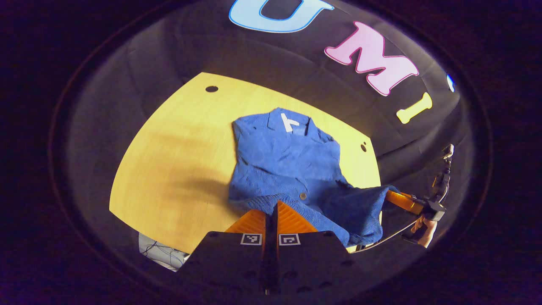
Could you estimate how far the wooden worktop seen at (178, 169) is from the camera in centimeters? Answer: approx. 31.6 cm
Checking: how far is the spot at pixel (250, 105) from my camera right now in centimeters? Answer: approx. 50.0 cm
Camera-to-spot at pixel (254, 159) range in centimeters? Answer: approx. 37.4 cm
Nearer to camera: the spot at pixel (246, 68), or the spot at pixel (173, 162)? Answer: the spot at pixel (173, 162)
I want to know how far the spot at pixel (282, 104) is from the camera. Give it in centimeters. Answer: approx. 54.5 cm
Give me the direct distance from the spot at pixel (246, 68) to the wooden worktop seen at (178, 169). Give it in centimeters. Answer: approx. 48.0 cm
distance from camera to the spot at pixel (320, 201) in centimeters? Answer: approx. 38.9 cm
